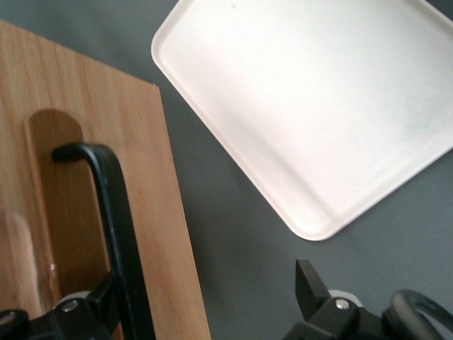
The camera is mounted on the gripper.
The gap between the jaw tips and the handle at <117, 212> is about 6.2 cm.
